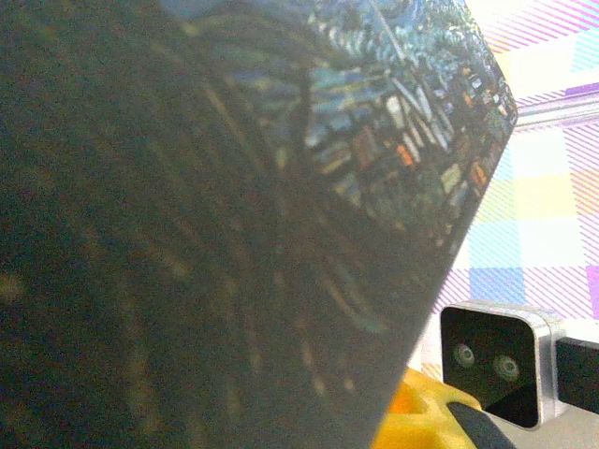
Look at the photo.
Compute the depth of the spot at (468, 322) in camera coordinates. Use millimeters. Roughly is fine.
154 millimetres
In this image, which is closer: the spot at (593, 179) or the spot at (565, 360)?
the spot at (565, 360)
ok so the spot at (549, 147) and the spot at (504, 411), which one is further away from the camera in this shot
the spot at (549, 147)
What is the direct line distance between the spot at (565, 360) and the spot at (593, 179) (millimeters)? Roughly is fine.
669 millimetres
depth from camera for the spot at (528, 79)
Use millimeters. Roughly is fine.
640 millimetres
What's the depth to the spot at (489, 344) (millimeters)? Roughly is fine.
146 millimetres
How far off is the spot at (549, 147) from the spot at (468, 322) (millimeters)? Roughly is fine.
697 millimetres
